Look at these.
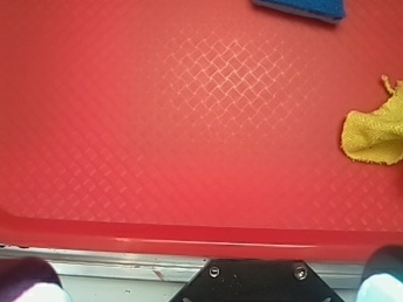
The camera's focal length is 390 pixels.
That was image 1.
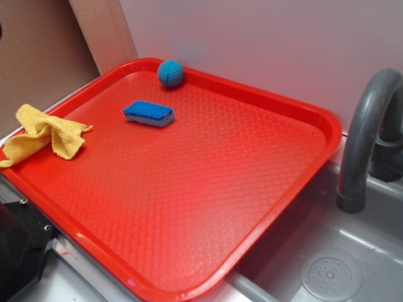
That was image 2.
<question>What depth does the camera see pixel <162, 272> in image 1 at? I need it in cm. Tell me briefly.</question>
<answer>31 cm.</answer>
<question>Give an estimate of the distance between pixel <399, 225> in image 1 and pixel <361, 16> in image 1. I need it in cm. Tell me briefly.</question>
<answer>Around 17 cm, point to point.</answer>
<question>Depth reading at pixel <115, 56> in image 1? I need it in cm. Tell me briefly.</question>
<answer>Looks like 32 cm.</answer>
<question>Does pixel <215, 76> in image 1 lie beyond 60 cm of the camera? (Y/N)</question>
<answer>N</answer>
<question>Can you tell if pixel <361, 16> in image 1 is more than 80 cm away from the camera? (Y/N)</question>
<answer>N</answer>
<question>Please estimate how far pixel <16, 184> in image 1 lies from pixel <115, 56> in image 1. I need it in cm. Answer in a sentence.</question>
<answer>My estimate is 13 cm.</answer>
